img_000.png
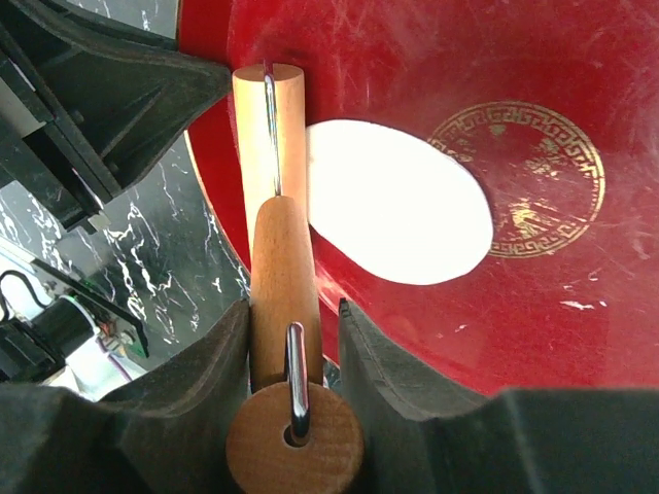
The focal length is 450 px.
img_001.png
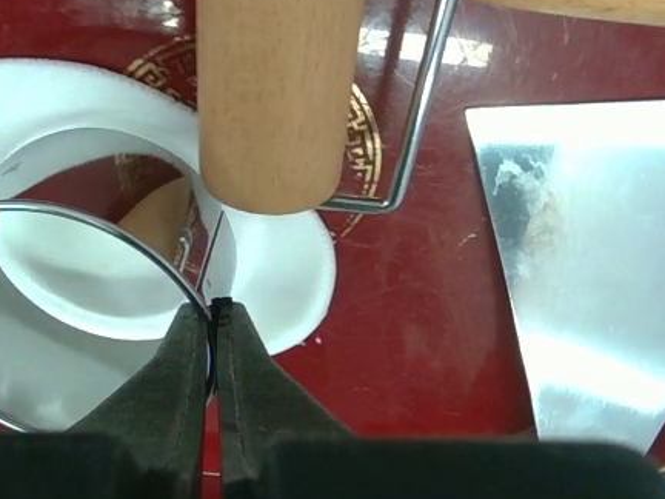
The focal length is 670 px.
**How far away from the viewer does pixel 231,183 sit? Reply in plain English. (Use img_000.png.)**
Estimated at 9.6 inches.

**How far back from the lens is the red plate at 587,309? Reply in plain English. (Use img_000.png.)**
Close to 7.8 inches.

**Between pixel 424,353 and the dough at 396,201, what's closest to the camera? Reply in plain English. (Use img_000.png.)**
The dough at 396,201 is nearer.

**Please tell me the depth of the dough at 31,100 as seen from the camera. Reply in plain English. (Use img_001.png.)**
5.8 inches, roughly.

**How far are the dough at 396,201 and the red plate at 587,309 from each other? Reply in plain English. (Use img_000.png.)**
Somewhere around 3.7 inches.

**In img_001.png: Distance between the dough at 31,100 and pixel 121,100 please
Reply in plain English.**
Somewhere around 0.9 inches.

